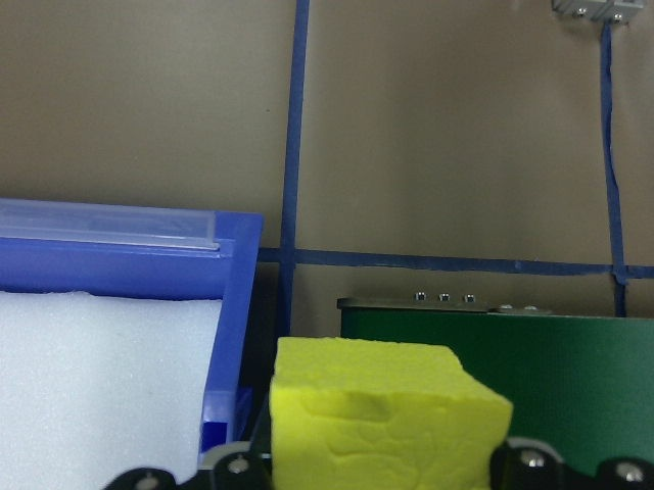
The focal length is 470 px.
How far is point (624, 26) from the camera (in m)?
0.386
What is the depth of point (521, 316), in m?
0.257
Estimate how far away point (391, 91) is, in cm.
35.5
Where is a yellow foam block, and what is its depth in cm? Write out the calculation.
Position in the image: (375, 415)
Opposite edges: (271, 413), (511, 413)
Size in pixels = 511 - 271 = 240 px
Physical size ≈ 5.8 cm
Distance = focal length · physical size / size in pixels = 470 · 5.8 / 240 = 11.4 cm
